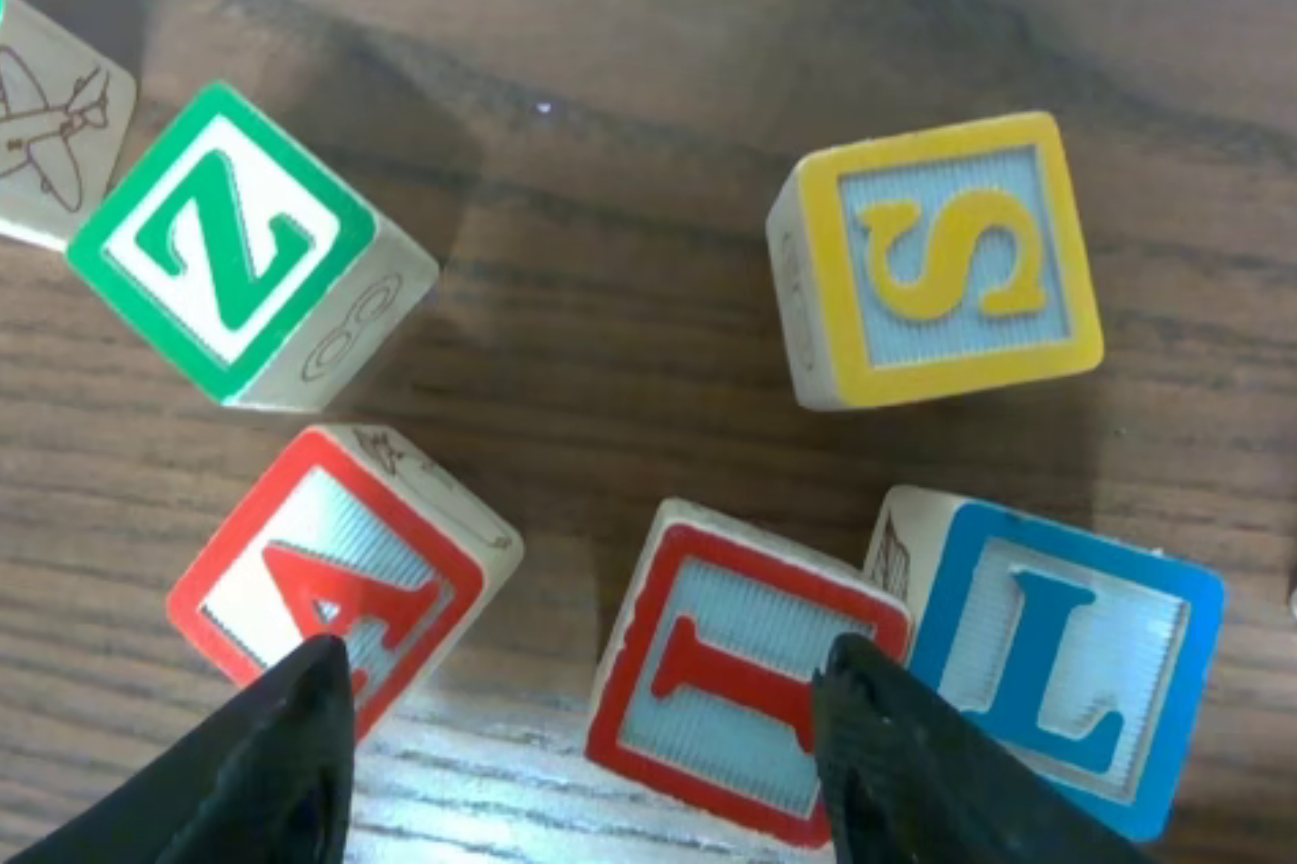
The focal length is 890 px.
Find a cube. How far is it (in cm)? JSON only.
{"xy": [930, 265], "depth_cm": 9.9}
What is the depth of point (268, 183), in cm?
10.6
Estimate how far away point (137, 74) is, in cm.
14.1
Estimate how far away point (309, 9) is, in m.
0.139
